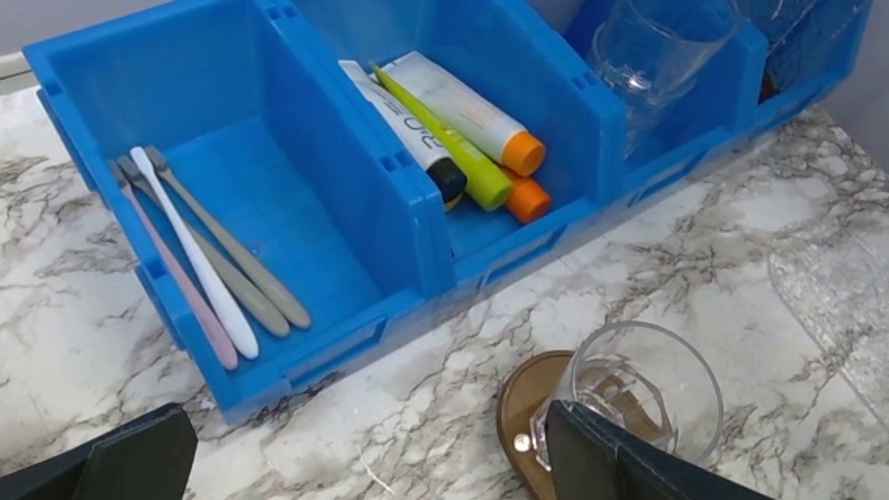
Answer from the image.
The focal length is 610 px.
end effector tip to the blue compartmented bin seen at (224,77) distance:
37.4cm.
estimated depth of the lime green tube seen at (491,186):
44.7cm.
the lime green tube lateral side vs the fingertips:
Right.
